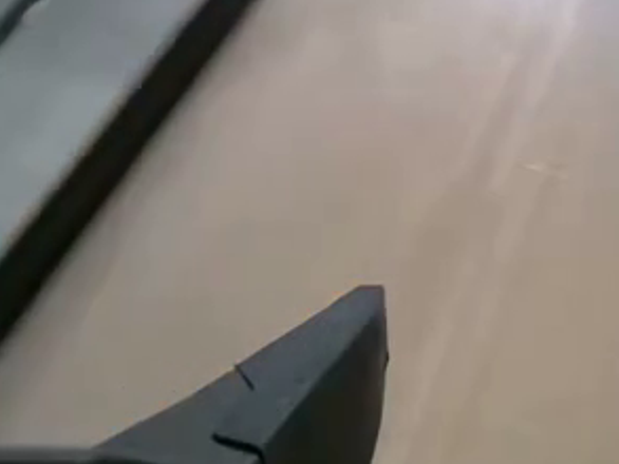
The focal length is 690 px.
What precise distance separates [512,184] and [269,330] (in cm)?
13.8

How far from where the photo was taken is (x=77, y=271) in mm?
370

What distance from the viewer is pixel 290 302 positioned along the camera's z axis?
333 mm

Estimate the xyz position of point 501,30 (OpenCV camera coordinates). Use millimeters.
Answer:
(112, -119, 385)

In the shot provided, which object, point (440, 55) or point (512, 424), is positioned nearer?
point (512, 424)

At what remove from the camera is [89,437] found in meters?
0.326

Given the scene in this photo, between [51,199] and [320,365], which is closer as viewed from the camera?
[320,365]

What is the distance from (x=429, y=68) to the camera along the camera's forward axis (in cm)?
38.2

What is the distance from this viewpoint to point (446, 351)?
0.994ft

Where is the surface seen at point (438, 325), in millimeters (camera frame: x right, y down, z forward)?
(59, 43, 310)

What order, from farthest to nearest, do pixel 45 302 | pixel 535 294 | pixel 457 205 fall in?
pixel 45 302, pixel 457 205, pixel 535 294

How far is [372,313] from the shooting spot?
0.095 m

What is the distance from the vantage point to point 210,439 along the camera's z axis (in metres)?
0.065

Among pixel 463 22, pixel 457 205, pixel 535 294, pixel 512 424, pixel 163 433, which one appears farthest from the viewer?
pixel 463 22

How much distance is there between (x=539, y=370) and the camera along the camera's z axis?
11.34 inches

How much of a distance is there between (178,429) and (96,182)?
1.086 ft

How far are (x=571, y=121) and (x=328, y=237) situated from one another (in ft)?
0.466

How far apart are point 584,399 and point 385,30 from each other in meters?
0.241

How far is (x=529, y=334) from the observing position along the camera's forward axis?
297 millimetres

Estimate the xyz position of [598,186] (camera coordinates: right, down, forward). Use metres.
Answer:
(0.144, -0.022, 0.322)

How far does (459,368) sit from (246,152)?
0.544 feet

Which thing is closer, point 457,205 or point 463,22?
point 457,205

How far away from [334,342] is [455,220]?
25.8 centimetres
